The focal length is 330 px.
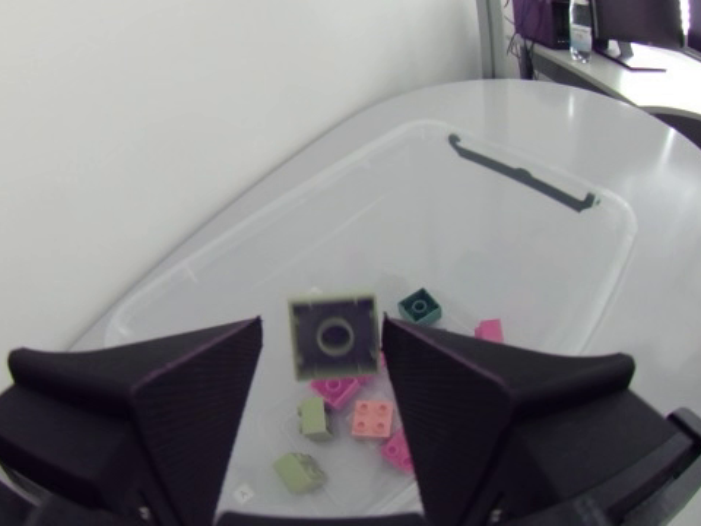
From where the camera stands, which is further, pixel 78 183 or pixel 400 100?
pixel 400 100

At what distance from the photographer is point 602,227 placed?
163mm

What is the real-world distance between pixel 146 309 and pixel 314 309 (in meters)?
0.134

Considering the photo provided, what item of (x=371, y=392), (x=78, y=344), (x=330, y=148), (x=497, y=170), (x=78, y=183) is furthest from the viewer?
(x=330, y=148)

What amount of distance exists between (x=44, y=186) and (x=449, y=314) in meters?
0.533

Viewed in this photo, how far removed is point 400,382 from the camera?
0.092 metres

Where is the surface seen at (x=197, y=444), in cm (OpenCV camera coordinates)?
(-3.2, 4.0, 5.8)

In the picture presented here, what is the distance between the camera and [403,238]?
0.918 feet

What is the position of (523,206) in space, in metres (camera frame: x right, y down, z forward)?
(0.126, -0.038, 0.214)

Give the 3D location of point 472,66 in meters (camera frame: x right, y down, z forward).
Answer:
(0.511, -0.773, 1.100)

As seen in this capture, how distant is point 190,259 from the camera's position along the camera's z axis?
0.612 ft

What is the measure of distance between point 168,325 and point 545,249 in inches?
10.49

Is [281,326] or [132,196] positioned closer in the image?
[281,326]

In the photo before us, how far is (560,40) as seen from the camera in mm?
825

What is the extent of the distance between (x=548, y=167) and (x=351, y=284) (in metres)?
0.172

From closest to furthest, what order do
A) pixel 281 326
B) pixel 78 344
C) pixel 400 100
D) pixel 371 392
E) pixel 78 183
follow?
pixel 281 326 → pixel 371 392 → pixel 78 183 → pixel 78 344 → pixel 400 100

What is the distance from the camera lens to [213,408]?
0.215ft

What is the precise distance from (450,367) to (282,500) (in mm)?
262

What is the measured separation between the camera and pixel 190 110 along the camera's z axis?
429 mm

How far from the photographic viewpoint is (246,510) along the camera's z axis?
0.225 metres

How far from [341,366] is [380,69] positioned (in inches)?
31.62

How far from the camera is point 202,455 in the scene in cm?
6.0

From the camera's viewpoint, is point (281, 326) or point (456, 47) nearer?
point (281, 326)
